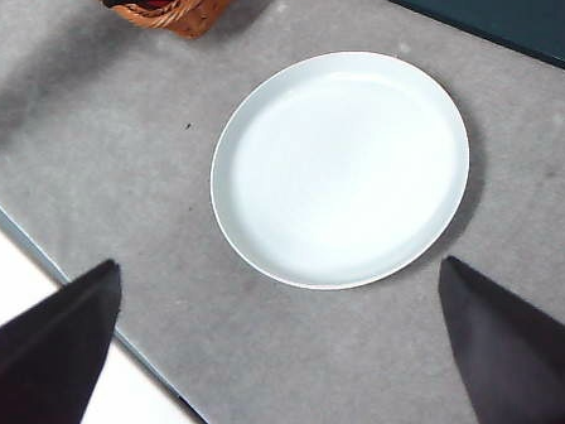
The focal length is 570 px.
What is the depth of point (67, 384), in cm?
9.8
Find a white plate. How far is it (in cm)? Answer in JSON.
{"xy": [339, 167], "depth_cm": 41.0}
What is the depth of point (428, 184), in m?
0.382
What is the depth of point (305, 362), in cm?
35.7
